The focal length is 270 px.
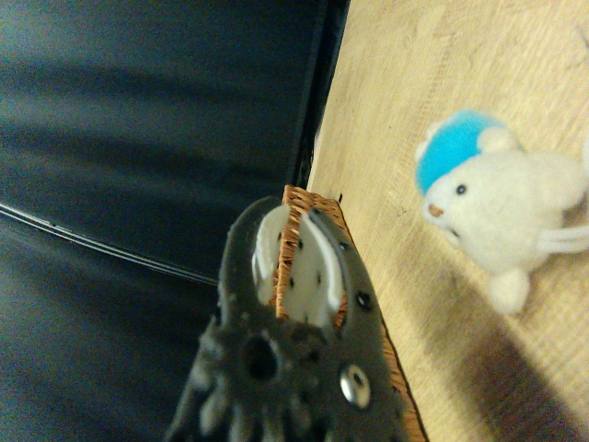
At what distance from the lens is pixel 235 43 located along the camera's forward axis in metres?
0.60

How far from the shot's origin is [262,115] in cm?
64.7

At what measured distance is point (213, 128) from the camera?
2.137ft

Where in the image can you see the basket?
(296, 215)

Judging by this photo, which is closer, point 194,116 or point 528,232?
point 528,232

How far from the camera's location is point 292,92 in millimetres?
636

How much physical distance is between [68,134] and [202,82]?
1.177ft

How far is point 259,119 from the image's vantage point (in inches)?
25.56

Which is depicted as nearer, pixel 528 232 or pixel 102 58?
pixel 528 232

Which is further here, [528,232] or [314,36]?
[314,36]

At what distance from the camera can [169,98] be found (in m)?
0.63

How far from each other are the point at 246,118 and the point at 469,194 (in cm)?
61.4

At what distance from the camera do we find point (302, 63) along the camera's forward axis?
2.031 ft

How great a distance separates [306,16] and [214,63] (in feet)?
0.76

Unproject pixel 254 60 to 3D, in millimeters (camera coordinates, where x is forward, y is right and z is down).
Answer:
(611, -42, -320)

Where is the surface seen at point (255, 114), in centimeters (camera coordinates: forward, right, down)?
(64.6, -4.3, -20.6)

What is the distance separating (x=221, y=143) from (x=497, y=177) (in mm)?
633

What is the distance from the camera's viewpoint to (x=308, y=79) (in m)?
0.63
